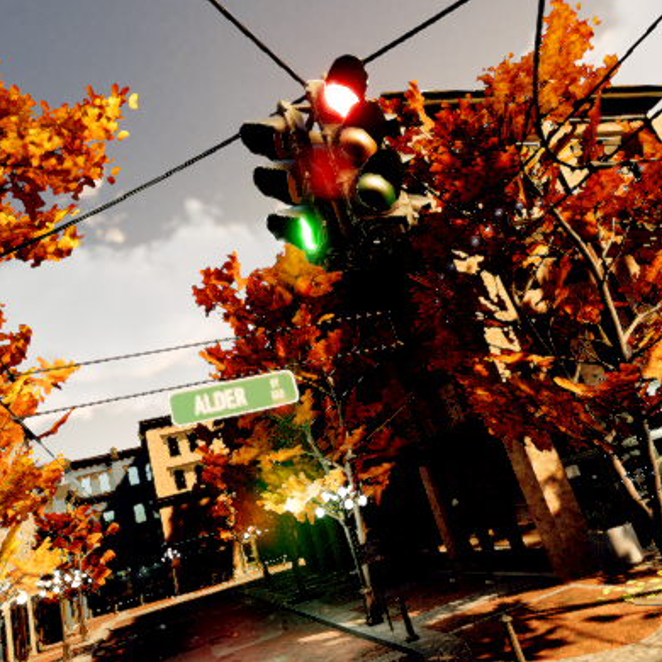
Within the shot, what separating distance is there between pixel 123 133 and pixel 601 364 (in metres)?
9.47

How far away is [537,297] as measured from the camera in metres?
16.0

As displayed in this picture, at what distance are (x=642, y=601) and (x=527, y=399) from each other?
13.0ft

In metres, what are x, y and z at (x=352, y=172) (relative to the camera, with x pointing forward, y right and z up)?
(2.74, 0.10, 0.79)

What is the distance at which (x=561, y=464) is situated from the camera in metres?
13.9

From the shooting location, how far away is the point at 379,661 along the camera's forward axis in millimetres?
11080

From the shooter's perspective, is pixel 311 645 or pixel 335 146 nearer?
pixel 335 146

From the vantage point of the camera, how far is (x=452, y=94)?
17455 mm

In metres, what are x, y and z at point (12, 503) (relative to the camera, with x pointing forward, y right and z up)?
(12.30, -7.55, -4.07)

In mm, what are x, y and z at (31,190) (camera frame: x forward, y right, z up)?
(8170, -4677, 2180)

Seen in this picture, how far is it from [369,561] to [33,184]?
34.7 feet

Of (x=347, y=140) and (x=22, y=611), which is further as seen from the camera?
(x=22, y=611)

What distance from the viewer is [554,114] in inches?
439

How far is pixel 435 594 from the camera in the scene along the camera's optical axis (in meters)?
15.5

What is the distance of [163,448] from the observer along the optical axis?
48336 mm

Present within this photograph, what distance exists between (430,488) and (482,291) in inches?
363

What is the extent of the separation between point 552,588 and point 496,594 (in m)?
1.36

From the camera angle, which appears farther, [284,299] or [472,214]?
[284,299]

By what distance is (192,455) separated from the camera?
48878mm

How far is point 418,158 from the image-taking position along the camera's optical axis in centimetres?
1281

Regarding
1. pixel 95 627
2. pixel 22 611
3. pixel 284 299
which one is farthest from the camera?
pixel 95 627

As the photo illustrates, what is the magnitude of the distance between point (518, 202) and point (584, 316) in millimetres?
3371

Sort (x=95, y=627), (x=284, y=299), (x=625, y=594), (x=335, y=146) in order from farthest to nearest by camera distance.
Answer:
(x=95, y=627)
(x=284, y=299)
(x=625, y=594)
(x=335, y=146)
